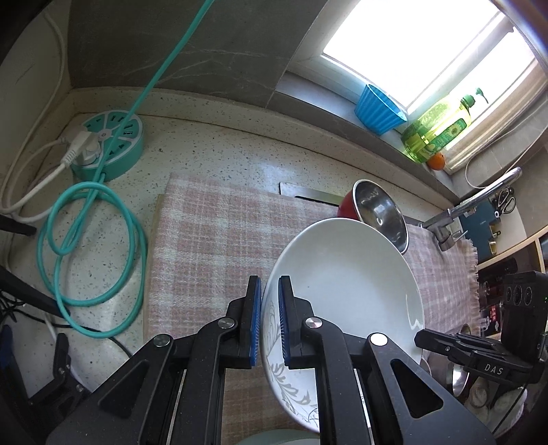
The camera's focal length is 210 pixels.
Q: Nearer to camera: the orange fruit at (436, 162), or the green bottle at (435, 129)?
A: the green bottle
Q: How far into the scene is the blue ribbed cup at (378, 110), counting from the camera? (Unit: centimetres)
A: roughly 31.4 cm
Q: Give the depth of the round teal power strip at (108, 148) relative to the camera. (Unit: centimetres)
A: roughly 17.2 cm
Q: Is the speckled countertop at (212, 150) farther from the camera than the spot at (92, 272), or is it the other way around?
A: the speckled countertop at (212, 150)
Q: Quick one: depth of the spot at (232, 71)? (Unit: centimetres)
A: roughly 23.6 cm
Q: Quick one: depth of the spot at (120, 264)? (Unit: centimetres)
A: roughly 17.6 cm
